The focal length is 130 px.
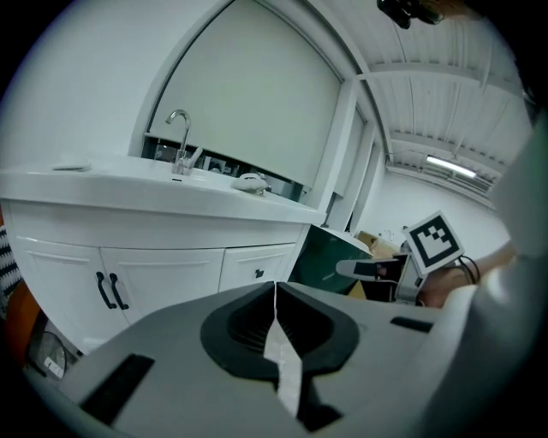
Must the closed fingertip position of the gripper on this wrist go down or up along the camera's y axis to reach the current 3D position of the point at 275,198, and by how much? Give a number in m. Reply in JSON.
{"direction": "up", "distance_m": 0.169}

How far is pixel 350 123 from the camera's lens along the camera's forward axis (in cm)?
128.7

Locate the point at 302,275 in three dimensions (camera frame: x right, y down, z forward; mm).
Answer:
(258, 499, 1089)

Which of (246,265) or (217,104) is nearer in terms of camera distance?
(246,265)

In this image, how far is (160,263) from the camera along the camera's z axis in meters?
0.23

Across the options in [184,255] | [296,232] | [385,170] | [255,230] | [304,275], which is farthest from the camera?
[385,170]

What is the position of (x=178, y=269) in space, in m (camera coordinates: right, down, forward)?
(-0.235, 0.125, 0.266)

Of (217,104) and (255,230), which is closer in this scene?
(255,230)

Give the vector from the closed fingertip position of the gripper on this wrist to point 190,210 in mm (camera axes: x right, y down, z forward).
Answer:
(-157, -70, 99)

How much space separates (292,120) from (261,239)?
1.16m

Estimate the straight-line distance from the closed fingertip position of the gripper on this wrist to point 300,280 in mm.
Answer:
1155

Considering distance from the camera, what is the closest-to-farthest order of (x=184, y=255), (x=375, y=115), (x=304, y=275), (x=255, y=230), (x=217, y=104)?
(x=184, y=255)
(x=255, y=230)
(x=217, y=104)
(x=304, y=275)
(x=375, y=115)

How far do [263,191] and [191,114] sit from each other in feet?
2.21

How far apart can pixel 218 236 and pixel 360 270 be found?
11.92 inches

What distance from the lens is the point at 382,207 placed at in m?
3.18

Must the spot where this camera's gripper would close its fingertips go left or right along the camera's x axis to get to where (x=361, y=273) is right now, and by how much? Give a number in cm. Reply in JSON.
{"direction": "right", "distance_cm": 12.5}

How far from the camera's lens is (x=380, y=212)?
3.21 m

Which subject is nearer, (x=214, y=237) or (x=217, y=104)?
(x=214, y=237)

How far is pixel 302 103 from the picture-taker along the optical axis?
0.98 meters

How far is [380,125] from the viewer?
1869 millimetres

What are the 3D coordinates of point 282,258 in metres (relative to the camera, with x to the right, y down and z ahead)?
(0.037, 0.158, 0.504)

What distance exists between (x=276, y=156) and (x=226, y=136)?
45.3cm

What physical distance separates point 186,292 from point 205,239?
7.18 inches

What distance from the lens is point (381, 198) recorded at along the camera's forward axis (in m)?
3.21

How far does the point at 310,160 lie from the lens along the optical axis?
1320 millimetres

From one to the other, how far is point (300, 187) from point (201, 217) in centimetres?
171.4

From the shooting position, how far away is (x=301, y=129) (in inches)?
43.31
